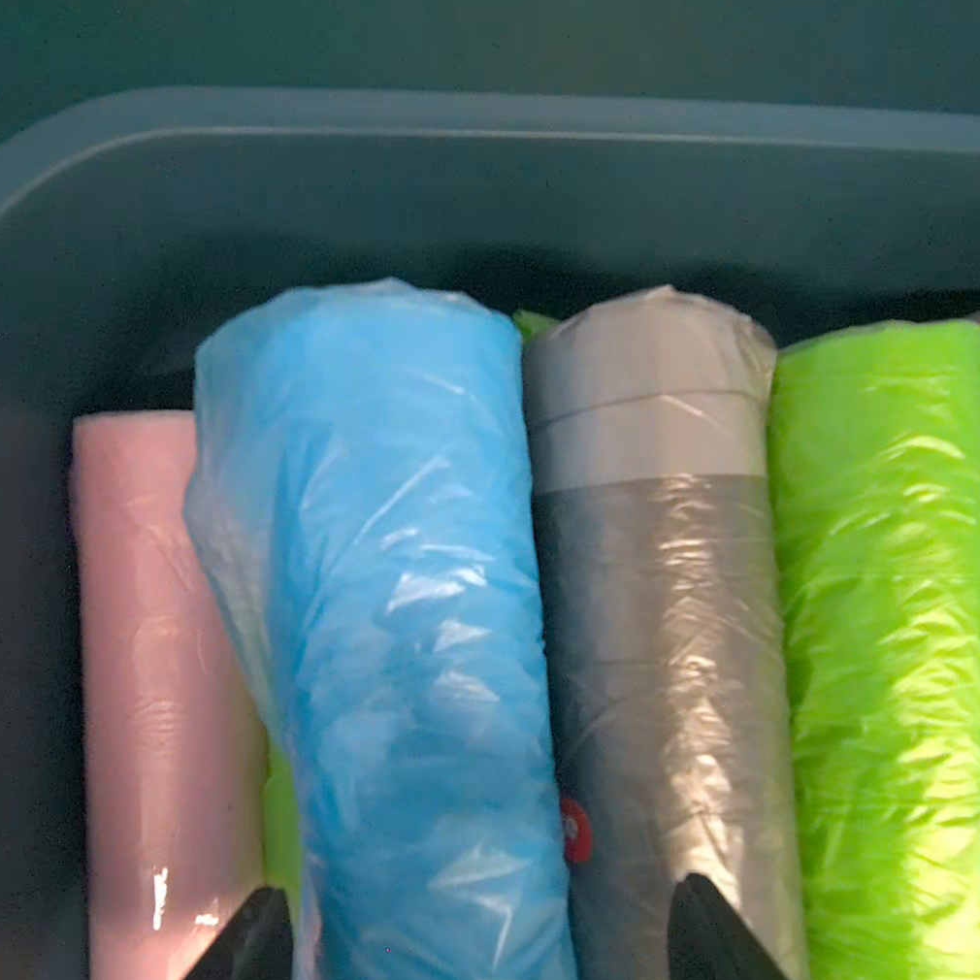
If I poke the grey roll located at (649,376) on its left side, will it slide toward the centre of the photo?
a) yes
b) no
b
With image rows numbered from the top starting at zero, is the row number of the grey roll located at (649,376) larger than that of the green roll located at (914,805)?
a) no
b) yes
a
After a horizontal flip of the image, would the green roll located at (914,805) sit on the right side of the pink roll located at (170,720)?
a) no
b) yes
a
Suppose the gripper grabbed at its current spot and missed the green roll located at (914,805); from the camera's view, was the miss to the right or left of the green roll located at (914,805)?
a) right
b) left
b
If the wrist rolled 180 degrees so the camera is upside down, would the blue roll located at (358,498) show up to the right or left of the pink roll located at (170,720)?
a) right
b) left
b
